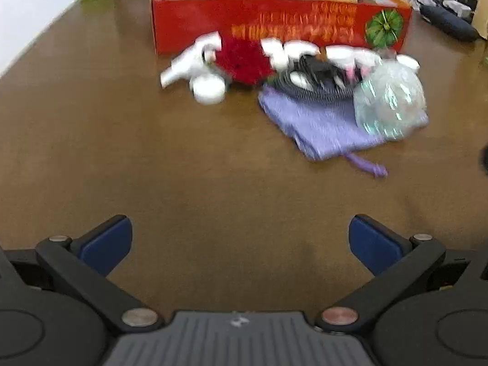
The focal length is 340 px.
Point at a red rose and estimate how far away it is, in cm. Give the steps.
Location: (242, 59)
Edges: (215, 59), (270, 64)
Size in the image = √((270 - 215)² + (64 - 59)²) = 55 px
Real size ≈ 5.3 cm
Depth = focal length × real size / size in the image = 340 × 5.3 / 55 = 32.8 cm
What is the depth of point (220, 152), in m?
0.259
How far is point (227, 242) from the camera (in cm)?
19.6
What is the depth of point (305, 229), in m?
0.205
